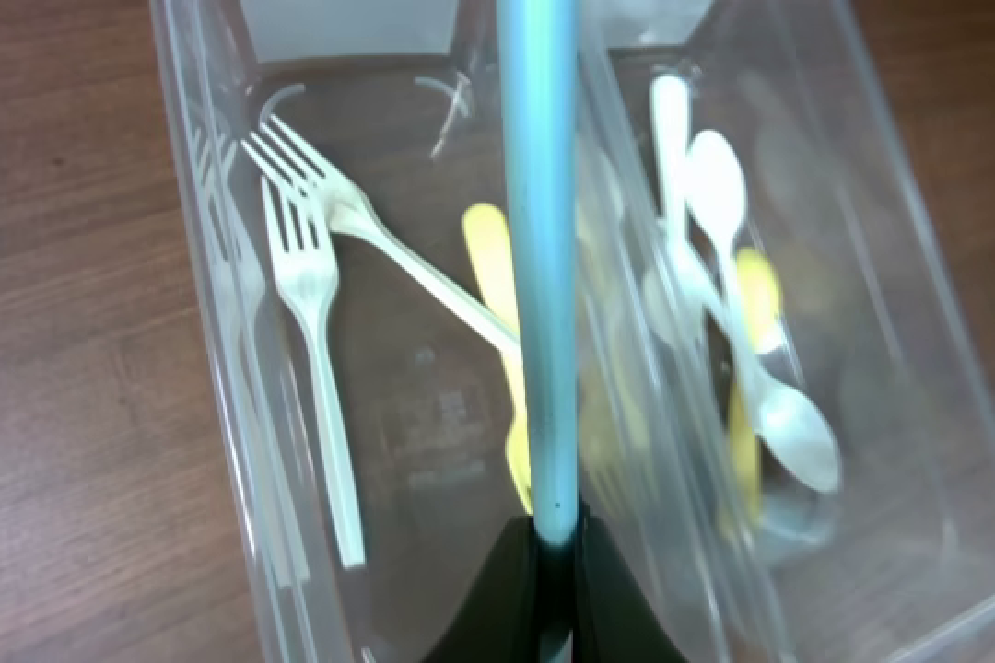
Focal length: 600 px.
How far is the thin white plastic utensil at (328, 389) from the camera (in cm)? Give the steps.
True span ≈ 17.2 cm
Edges: (289, 191), (364, 563)
Span in the image = √((364 - 289)² + (563 - 191)²) = 379 px
Distance from the camera = focal length × true span / span in the image = 600 × 17.2 / 379 = 27.2 cm
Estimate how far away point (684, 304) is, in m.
0.301
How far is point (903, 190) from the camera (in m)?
0.396
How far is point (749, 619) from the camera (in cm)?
29.6
